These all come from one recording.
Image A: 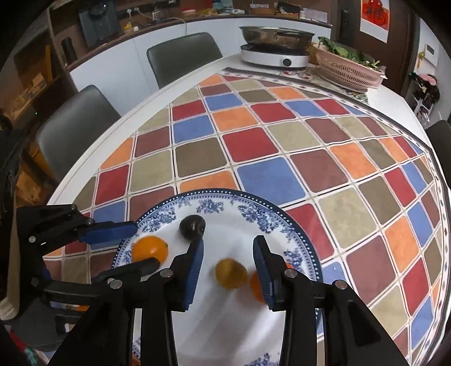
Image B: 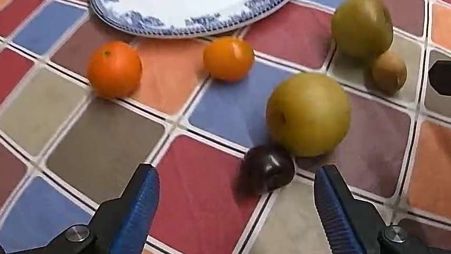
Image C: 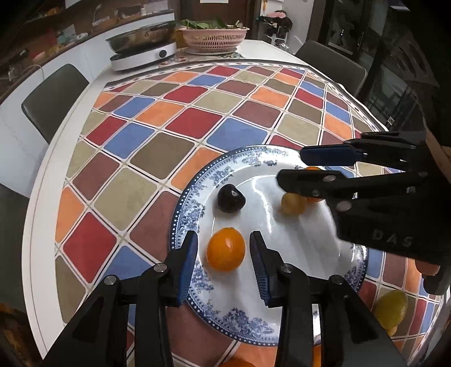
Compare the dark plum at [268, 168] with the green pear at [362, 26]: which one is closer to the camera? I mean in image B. That would be the dark plum.
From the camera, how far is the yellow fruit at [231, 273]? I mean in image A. The yellow fruit at [231, 273] sits about 134 mm away.
